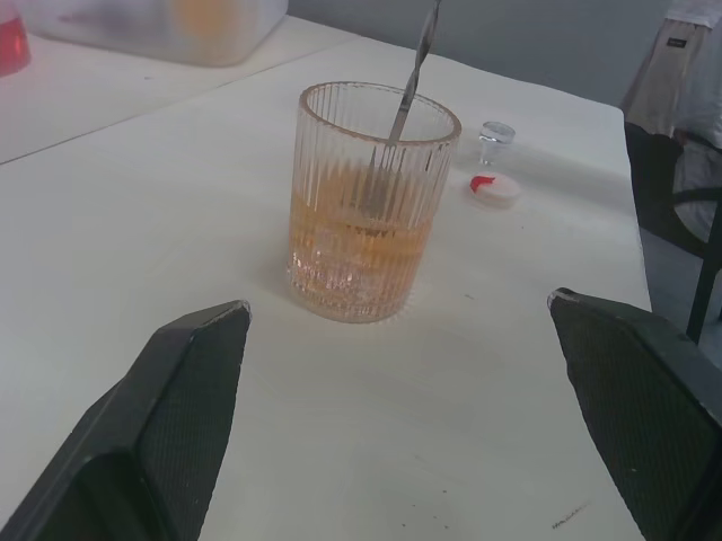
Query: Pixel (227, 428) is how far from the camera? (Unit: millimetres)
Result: 87
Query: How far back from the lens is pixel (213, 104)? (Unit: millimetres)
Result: 404
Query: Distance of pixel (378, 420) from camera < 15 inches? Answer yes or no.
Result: yes
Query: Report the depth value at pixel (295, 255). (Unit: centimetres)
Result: 21.9
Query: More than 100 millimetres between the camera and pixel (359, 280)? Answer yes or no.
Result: yes
